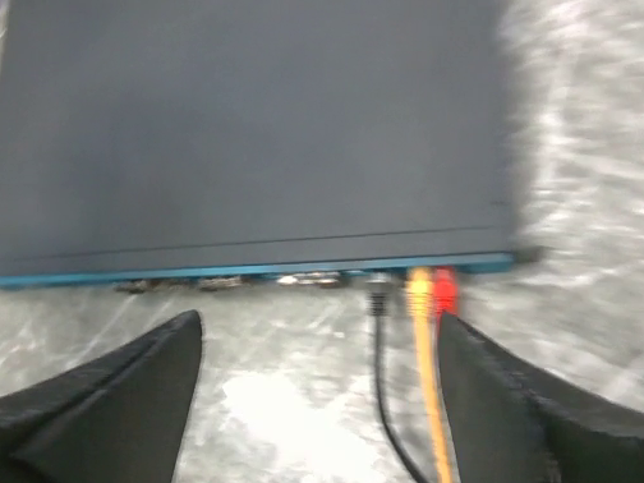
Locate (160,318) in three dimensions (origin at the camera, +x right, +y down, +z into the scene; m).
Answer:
(-0.131, 0.063, 0.410)

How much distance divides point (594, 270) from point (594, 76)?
13.6 cm

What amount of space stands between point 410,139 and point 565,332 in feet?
0.516

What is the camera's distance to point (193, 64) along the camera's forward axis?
1.327ft

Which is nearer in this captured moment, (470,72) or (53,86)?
(470,72)

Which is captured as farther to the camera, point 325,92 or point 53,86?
point 53,86

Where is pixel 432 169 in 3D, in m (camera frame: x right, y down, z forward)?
(0.070, -0.046, 0.320)

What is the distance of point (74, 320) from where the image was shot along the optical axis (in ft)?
1.439

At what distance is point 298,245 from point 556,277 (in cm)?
16.9

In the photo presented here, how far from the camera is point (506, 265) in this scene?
0.305m

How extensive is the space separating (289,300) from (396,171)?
0.125m

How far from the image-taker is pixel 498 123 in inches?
12.30

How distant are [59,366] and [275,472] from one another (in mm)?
218

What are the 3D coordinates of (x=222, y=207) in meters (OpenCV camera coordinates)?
(-0.071, -0.024, 0.364)

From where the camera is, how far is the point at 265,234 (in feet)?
1.140

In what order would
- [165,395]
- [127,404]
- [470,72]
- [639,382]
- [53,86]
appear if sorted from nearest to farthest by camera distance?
[127,404] → [165,395] → [639,382] → [470,72] → [53,86]

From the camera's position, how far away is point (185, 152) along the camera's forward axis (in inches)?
15.21

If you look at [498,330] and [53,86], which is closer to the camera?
[498,330]

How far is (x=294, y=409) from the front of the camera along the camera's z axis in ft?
1.166

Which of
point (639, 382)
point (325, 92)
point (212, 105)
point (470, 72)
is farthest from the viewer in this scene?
point (212, 105)

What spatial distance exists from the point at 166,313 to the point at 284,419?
0.132 meters

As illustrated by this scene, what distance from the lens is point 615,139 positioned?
32.8 centimetres

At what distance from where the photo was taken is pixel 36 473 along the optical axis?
0.070 meters
